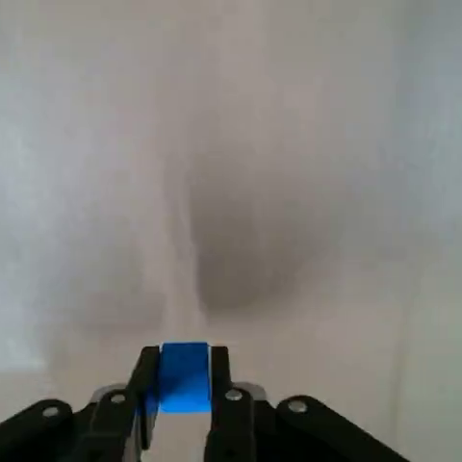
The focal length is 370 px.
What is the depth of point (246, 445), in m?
0.080
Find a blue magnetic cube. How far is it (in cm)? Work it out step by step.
Position in the image: (185, 382)
Edge pixels: (182, 343), (182, 413)
Size in the image = 413 − 343 = 70 px
Physical size ≈ 2.5 cm
Depth = focal length × physical size / size in the image = 370 × 2.5 / 70 = 13.2 cm
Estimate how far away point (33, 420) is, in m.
0.099
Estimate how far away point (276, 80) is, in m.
0.142
